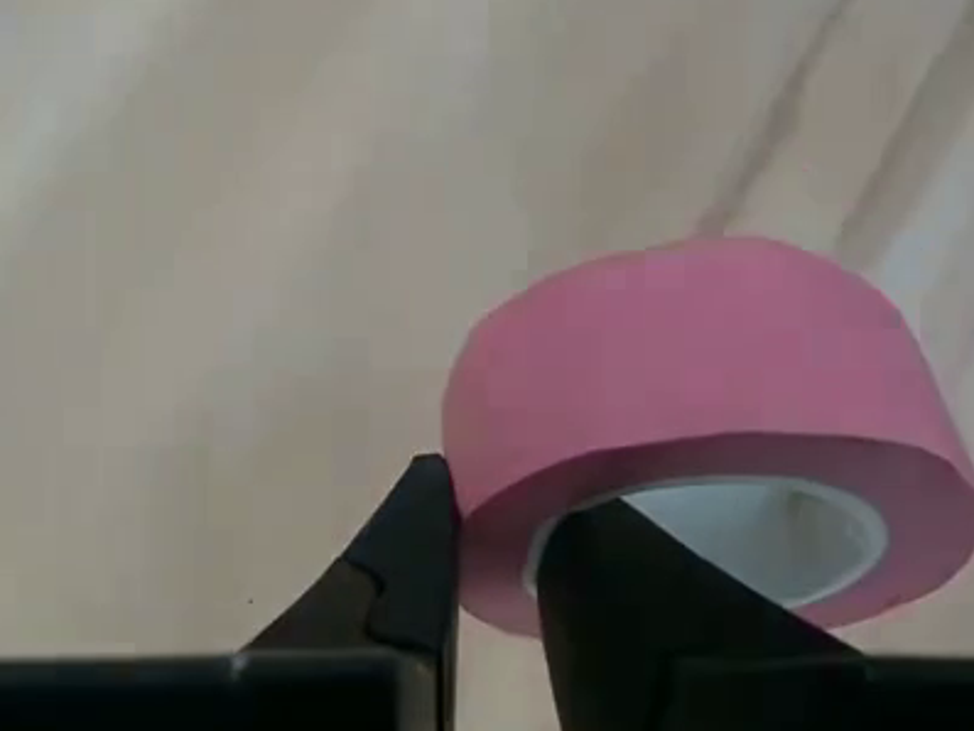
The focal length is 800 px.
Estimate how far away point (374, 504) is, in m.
0.257
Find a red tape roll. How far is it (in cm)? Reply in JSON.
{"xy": [695, 378], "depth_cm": 7.7}
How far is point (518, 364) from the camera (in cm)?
8.8
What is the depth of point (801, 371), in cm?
7.7
